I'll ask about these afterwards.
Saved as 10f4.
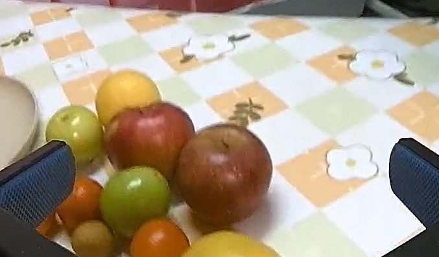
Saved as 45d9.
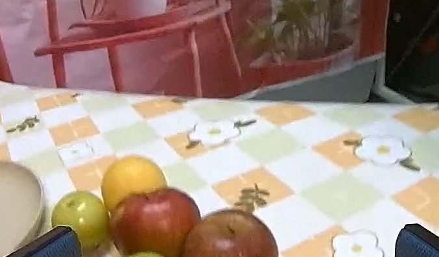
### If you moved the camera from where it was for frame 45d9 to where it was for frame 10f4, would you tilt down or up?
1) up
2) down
2) down

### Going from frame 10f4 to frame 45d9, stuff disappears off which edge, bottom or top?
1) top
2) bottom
2) bottom

